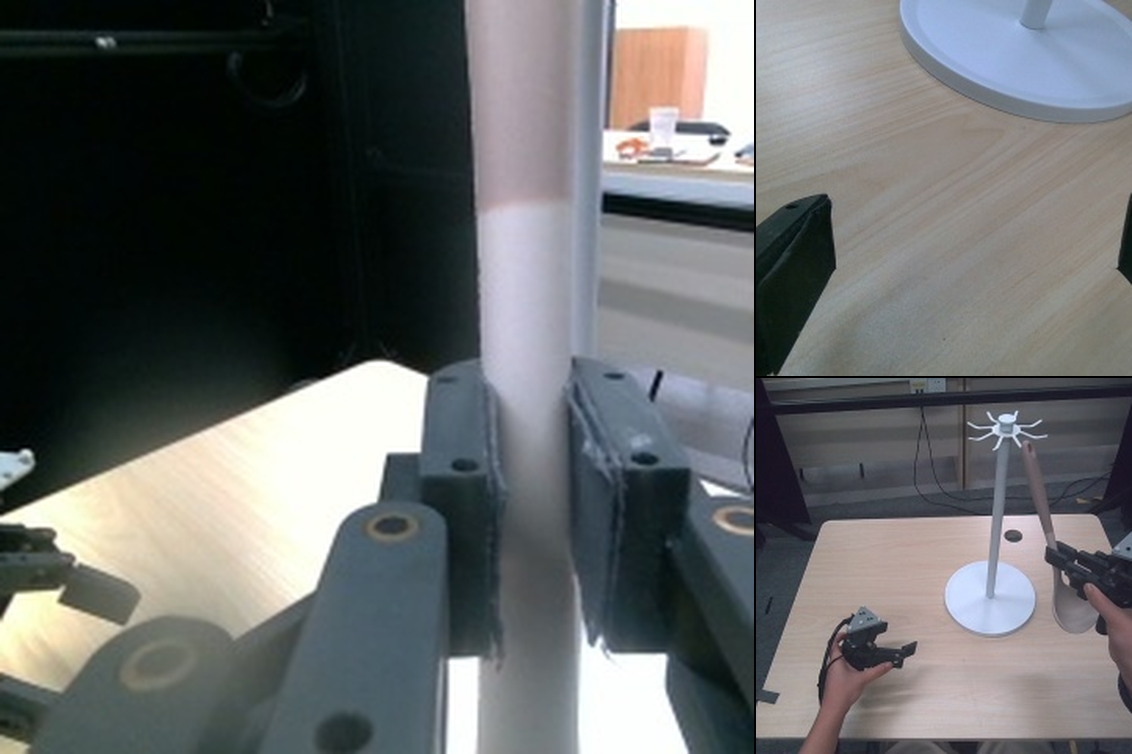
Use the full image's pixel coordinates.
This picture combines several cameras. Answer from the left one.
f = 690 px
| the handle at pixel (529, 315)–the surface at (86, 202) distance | 144.0 centimeters |
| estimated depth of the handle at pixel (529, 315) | 8.9 centimeters |
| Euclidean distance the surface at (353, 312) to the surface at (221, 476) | 118.1 centimeters |
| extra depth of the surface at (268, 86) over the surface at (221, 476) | 90.4 centimeters |
